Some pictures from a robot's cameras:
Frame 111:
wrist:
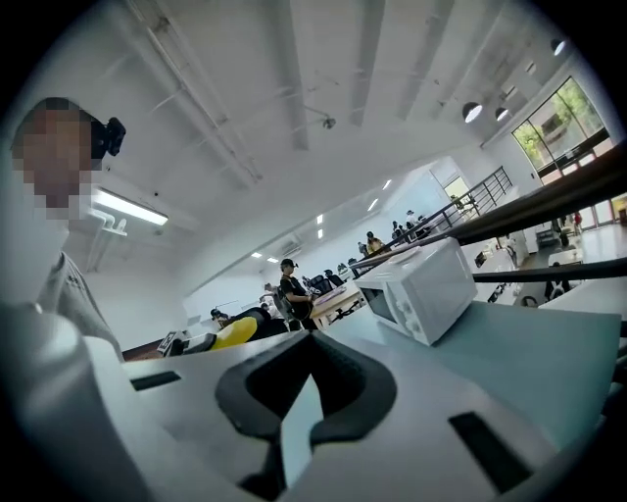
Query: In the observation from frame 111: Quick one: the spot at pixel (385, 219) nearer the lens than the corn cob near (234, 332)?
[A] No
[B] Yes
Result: [A] No
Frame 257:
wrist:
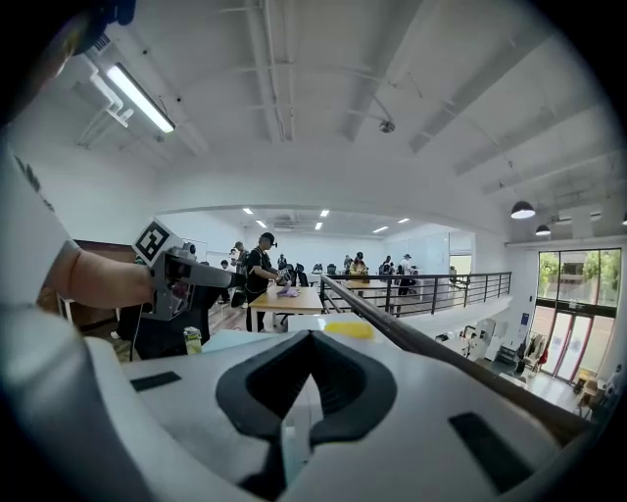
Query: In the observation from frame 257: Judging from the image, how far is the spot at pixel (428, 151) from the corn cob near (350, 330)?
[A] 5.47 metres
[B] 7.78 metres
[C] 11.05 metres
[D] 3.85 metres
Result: [D] 3.85 metres
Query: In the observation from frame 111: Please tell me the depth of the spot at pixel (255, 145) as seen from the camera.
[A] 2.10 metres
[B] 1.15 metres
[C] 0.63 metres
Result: [A] 2.10 metres
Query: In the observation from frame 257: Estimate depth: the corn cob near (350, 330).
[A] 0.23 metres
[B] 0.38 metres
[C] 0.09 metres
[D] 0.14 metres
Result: [B] 0.38 metres
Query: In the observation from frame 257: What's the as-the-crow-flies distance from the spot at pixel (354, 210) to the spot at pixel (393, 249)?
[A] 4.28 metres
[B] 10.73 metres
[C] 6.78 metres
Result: [A] 4.28 metres
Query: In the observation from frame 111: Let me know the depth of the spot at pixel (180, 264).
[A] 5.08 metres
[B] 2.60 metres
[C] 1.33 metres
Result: [B] 2.60 metres
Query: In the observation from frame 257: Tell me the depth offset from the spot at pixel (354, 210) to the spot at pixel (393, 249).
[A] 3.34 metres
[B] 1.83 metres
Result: [A] 3.34 metres
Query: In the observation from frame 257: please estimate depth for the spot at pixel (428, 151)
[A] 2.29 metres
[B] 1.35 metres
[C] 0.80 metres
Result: [A] 2.29 metres
